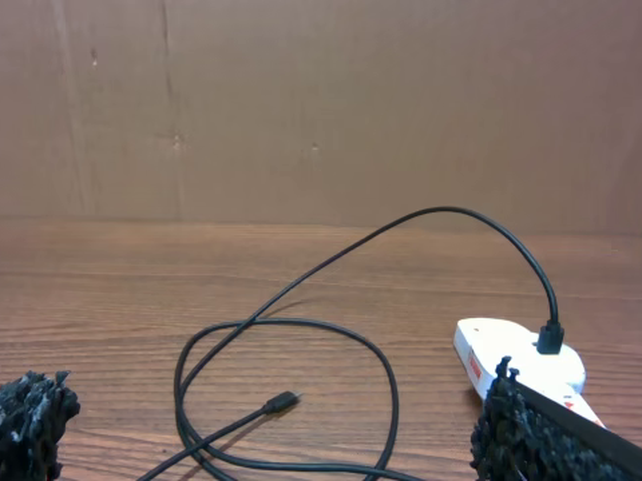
pixel of the brown cardboard wall - (253, 108)
pixel of the table - (320, 417)
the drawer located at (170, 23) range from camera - Can't see any drawer.
the spot at pixel (293, 460) depth value - 0.287 m.
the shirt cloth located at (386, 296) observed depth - Not in this picture.
